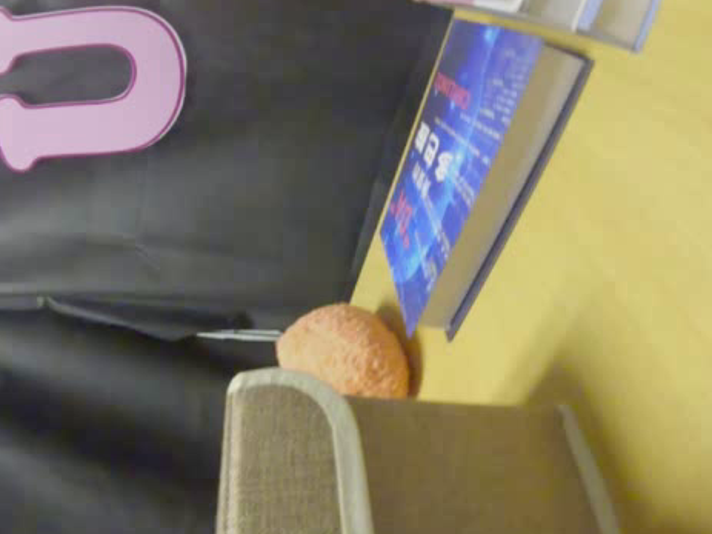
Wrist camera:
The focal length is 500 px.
depth of the storage box at (508,490)
(A) 19 centimeters (B) 10 centimeters
-> (A)
How far is the spot at (568,405) from me, looking through this camera?
(A) 25 centimeters (B) 44 centimeters
-> (A)
How far is the spot at (419,523) to the storage box at (508,490)?
(A) 17 centimeters (B) 9 centimeters (C) 5 centimeters (D) 3 centimeters
-> (C)
Compute the norm of the vector from the spot at (568,405) to the spot at (662,290).
(A) 6 centimeters (B) 13 centimeters (C) 9 centimeters (D) 19 centimeters
-> (C)
How far does the camera sit from the spot at (662,290)?
(A) 20 centimeters (B) 40 centimeters (C) 56 centimeters (D) 28 centimeters
-> (A)
how far is the spot at (586,362) from the spot at (480,186) in real life
(A) 15 centimeters (B) 8 centimeters
-> (A)
Which is farther from the spot the photo was taken from, the spot at (571,262) or the spot at (480,186)?
(A) the spot at (480,186) (B) the spot at (571,262)
-> (A)
At what distance from the camera does the spot at (586,362) appear?
(A) 50 centimeters (B) 209 centimeters (C) 102 centimeters (D) 24 centimeters
-> (D)
